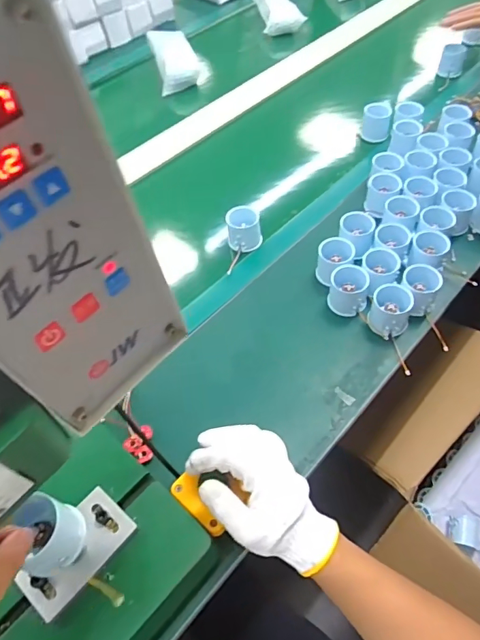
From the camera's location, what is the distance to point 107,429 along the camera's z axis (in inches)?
20.92

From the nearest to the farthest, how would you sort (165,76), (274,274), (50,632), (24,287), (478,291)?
(24,287) → (50,632) → (274,274) → (165,76) → (478,291)

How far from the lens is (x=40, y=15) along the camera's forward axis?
0.458 feet

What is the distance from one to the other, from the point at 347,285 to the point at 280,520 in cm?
33.5

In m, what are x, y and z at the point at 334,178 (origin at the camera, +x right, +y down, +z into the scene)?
(0.180, -0.266, 0.859)

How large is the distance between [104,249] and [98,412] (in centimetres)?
9.5

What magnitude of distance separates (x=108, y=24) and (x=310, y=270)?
978 mm

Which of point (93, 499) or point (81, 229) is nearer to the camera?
point (81, 229)

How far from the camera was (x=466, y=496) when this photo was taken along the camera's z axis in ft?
3.009

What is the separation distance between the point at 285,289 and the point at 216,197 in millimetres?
1338

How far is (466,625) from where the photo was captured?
404 mm

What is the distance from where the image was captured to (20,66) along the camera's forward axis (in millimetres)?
144

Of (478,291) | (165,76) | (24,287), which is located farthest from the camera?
(478,291)

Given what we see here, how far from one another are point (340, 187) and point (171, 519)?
635 millimetres

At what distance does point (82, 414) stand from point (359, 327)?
1.534 ft

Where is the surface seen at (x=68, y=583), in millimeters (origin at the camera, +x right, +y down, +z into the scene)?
(-150, 233, 418)

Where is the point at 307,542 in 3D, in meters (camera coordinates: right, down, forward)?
(0.067, 0.218, 0.442)

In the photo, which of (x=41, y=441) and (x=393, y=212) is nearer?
(x=41, y=441)

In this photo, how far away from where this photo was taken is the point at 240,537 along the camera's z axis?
0.414m

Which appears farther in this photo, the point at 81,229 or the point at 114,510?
the point at 114,510

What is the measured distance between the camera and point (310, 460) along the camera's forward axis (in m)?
0.537

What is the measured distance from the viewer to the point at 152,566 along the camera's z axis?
1.398 ft

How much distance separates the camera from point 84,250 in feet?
0.641
